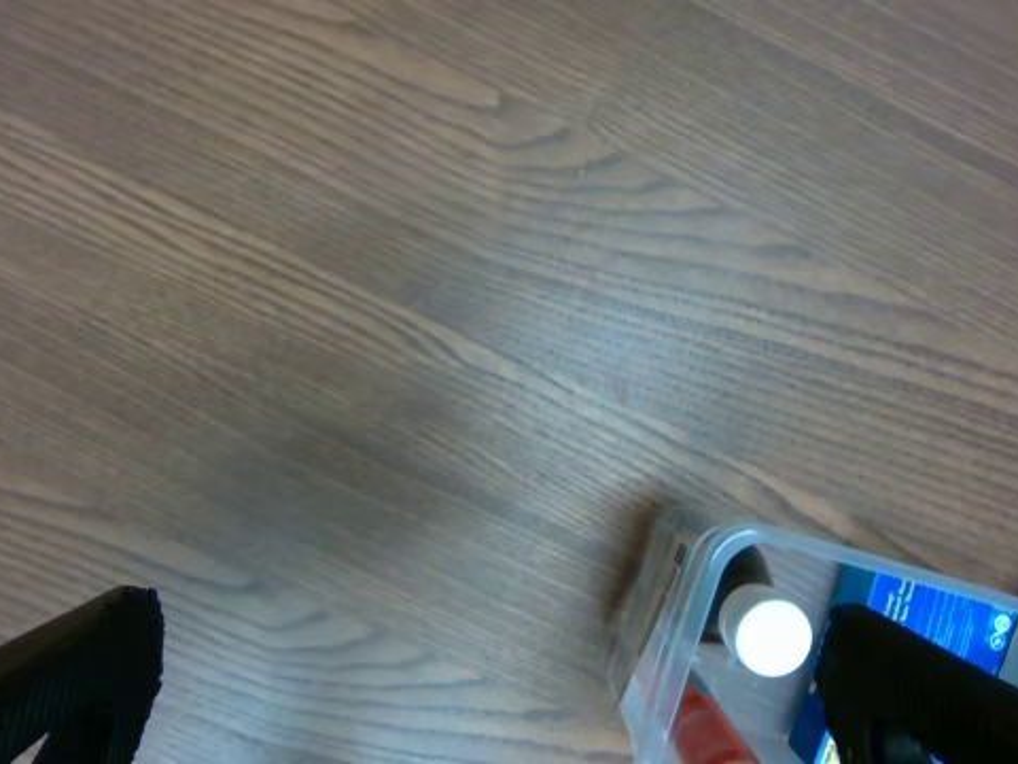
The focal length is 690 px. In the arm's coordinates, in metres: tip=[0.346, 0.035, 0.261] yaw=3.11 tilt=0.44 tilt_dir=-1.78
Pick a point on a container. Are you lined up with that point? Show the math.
Container: pixel (647, 682)
Spot straight below the gripper: (444, 436)
Offset right in the image ~ 0.084 m
Offset up in the image ~ -0.096 m
Image right, in the arm's axes = (cos(yaw), sin(yaw)) = (cos(3.11), sin(3.11)) = (-1.000, 0.032)
Image up, in the arm's axes = (-sin(yaw), cos(yaw)) = (-0.032, -1.000)
Move = offset right * image right + offset up * image up = 0.084 * (-1.000, 0.032) + (-0.096) * (-0.032, -1.000) = (-0.081, 0.099) m
Target = tip + move = (0.346, 0.035) + (-0.081, 0.099) = (0.265, 0.134) m
Distance to move = sqrt((-0.081)**2 + 0.099**2) = 0.128 m
Lined up (within 0.02 m)? 0.128 >= 0.02, so no
